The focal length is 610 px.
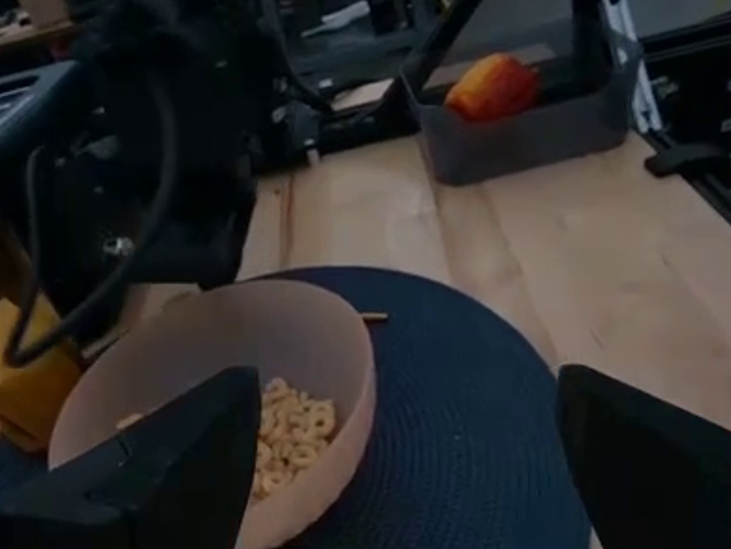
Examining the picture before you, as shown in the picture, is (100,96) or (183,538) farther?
(100,96)

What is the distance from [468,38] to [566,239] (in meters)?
0.27

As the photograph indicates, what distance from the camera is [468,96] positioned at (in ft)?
1.81

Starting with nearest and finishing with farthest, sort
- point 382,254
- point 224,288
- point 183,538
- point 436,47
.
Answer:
point 183,538 < point 224,288 < point 382,254 < point 436,47

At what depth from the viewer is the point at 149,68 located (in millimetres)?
269

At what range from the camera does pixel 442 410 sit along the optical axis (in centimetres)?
35.3

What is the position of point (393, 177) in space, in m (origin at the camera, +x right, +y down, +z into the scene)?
(0.027, -0.094, 0.598)

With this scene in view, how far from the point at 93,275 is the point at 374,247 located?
229 millimetres

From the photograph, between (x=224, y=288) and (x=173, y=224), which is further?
(x=224, y=288)

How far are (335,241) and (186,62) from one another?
27.4 cm

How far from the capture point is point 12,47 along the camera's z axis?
2475 mm

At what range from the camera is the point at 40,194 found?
43.7cm

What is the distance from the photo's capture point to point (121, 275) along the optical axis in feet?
0.99

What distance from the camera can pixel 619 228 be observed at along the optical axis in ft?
1.50

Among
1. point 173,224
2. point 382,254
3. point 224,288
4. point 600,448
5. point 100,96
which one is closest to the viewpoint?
point 600,448

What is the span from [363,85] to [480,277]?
42.9 centimetres

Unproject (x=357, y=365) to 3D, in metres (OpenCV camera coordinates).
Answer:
(-0.004, 0.049, 0.326)

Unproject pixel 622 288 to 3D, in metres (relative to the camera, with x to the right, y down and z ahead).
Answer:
(0.172, 0.010, 0.406)

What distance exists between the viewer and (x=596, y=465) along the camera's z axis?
93 millimetres

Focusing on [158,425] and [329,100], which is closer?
[158,425]

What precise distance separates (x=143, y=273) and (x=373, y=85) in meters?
0.53

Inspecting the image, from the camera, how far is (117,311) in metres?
0.51
